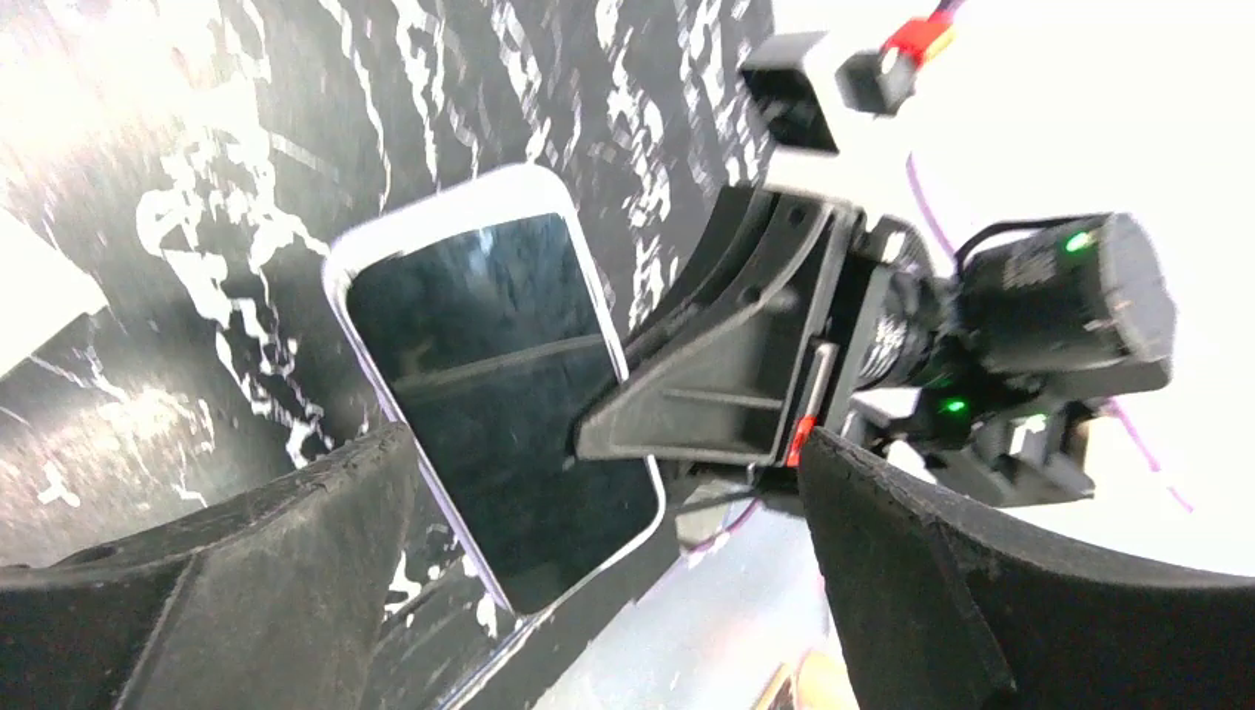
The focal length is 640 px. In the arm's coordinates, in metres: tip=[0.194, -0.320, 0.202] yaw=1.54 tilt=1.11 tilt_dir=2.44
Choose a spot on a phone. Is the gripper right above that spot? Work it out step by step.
Phone: pixel (459, 280)
Spot straight below the gripper: (432, 406)
Offset right in the image ~ 0.002 m
Offset up in the image ~ 0.037 m
Image right, in the arm's axes = (cos(yaw), sin(yaw)) = (cos(1.54), sin(1.54)) = (0.031, 1.000)
Image up, in the arm's axes = (-sin(yaw), cos(yaw)) = (-1.000, 0.031)
Move = offset right * image right + offset up * image up = 0.002 * (0.031, 1.000) + 0.037 * (-1.000, 0.031) = (-0.037, 0.003) m
Target = tip + move = (0.194, -0.320) + (-0.037, 0.003) = (0.157, -0.317) m
Distance to move = sqrt((-0.037)**2 + 0.003**2) = 0.037 m
Lined up (within 0.02 m)? 0.037 >= 0.02, so no
